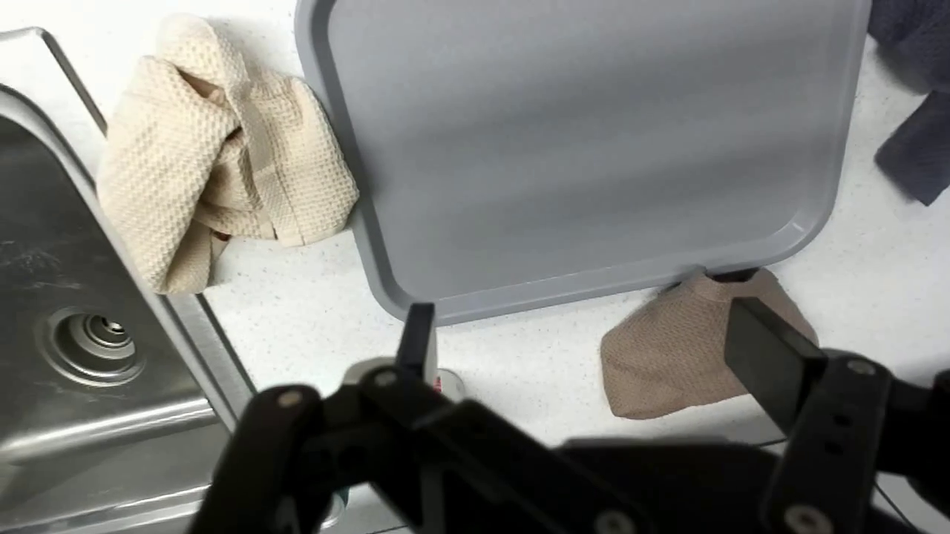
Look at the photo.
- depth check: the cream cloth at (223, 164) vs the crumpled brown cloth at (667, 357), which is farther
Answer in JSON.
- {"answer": "crumpled brown cloth"}
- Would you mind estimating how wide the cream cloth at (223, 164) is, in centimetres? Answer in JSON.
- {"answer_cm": 16}
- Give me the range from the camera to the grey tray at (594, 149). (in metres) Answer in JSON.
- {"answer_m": 0.45}
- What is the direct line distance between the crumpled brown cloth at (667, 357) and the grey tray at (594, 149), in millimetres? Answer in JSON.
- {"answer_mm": 207}
